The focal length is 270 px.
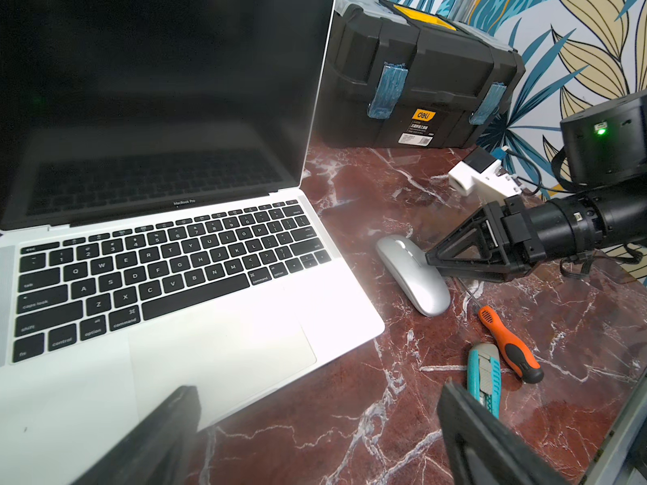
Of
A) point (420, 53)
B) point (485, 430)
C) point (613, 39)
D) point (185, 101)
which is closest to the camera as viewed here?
point (485, 430)

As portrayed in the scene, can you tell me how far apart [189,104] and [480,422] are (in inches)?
11.25

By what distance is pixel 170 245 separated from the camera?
0.276m

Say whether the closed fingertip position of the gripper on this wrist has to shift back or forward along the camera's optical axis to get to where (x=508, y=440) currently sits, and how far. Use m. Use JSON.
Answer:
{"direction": "back", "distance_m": 0.026}

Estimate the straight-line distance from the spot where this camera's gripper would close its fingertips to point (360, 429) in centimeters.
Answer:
17.2

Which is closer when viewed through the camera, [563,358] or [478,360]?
[478,360]

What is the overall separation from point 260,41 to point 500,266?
30.2 centimetres

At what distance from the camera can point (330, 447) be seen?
21.9 cm

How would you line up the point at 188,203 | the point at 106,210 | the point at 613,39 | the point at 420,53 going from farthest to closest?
the point at 613,39
the point at 420,53
the point at 188,203
the point at 106,210

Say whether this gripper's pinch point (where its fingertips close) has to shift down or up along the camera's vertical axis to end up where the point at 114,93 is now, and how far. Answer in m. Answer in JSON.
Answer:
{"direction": "up", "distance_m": 0.160}

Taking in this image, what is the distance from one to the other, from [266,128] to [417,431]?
31.7 centimetres

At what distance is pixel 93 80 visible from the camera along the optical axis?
19.8 cm

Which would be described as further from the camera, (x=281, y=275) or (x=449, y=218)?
(x=449, y=218)

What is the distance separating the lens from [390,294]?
329 mm

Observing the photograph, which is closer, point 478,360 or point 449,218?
point 478,360

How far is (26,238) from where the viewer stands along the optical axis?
239 mm

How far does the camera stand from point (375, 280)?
1.101 ft

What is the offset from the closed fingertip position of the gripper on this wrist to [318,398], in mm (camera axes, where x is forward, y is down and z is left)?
(142, 78, 2)

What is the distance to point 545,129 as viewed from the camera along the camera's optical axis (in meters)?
0.617

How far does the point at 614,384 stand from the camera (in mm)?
340

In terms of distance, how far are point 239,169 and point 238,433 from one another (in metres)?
0.246

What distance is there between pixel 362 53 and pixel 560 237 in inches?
12.71

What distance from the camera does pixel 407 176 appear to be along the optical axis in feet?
1.667

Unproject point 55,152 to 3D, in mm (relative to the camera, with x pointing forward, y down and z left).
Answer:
(216, -69, 219)

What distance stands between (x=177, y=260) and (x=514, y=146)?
77.8 centimetres

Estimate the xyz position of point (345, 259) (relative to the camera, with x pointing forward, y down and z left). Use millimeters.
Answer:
(343, 20, -28)

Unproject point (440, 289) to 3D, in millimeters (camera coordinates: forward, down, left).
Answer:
(330, 52, -141)
